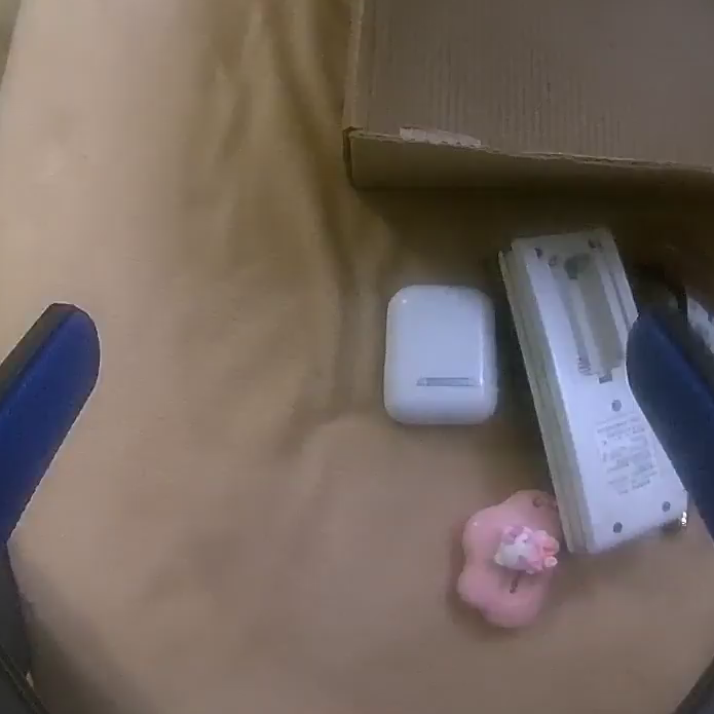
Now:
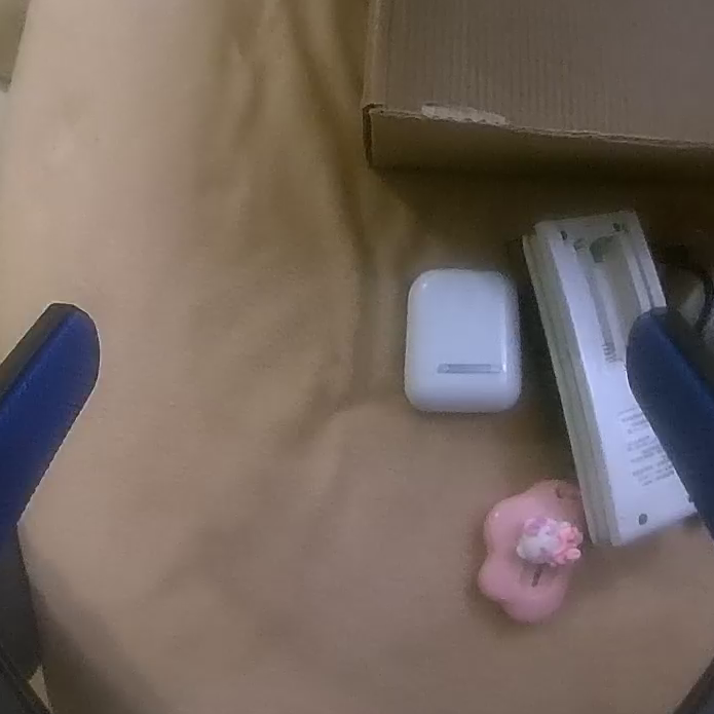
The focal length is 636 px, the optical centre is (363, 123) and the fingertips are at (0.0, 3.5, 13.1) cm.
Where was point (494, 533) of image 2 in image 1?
[473, 542]
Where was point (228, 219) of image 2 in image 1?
[213, 235]
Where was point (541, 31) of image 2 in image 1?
[520, 53]
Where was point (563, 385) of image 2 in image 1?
[538, 398]
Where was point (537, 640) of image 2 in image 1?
[518, 645]
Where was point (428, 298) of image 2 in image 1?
[407, 314]
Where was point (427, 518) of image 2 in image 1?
[408, 527]
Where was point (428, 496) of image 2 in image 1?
[409, 506]
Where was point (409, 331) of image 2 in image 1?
[388, 346]
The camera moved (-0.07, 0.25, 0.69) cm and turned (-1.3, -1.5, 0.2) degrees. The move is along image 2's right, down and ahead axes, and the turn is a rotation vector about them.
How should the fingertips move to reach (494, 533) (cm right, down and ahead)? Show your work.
Match in image 1: (473, 542)
Lens distortion: too large to triangulate
Estimated depth ≈ 18.6 cm
Right of the camera ≈ 4.6 cm
Down from the camera ≈ 14.4 cm
Offset = (right, down, depth) − fingertips = (4.6, 14.4, 18.6) − (0.0, 3.5, 13.1) = (4.6, 10.9, 5.5) cm
Between the fingers? no
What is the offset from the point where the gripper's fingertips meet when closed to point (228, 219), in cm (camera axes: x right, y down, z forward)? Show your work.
Match in image 1: (213, 235)
Lens distortion: small
Corrected for the turn = (213, 235) rotated by (1.3, 1.5, -0.2) degrees = (231, 220)
Shift in x = 231 − 228 = 3 px, too small to triangulate
Estimated depth ≈ 25.6 cm
Right of the camera ≈ -5.6 cm
Down from the camera ≈ 4.0 cm
Offset = (right, down, depth) − fingertips = (-5.6, 4.0, 25.6) − (0.0, 3.5, 13.1) = (-5.6, 0.5, 12.5) cm
Between the fingers? no
